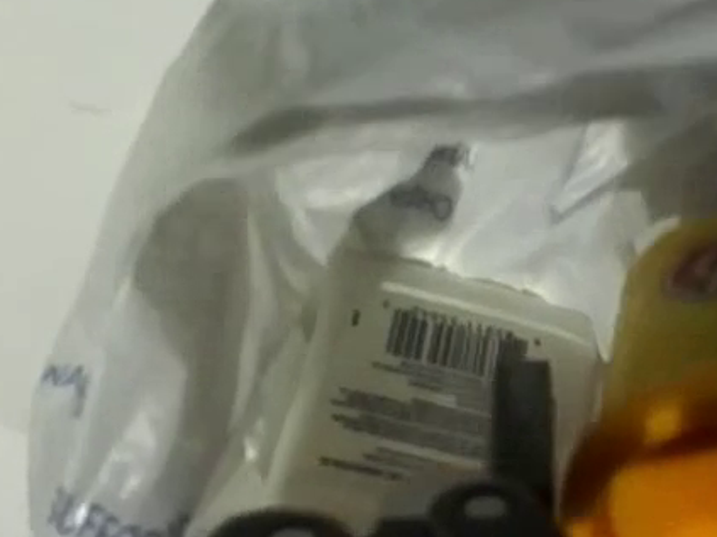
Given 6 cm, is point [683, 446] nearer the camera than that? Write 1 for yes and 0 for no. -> 0
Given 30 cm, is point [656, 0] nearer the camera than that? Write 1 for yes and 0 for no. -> 1
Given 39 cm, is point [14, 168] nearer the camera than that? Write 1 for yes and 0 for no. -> 1
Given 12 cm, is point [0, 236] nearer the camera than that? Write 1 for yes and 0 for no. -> 0
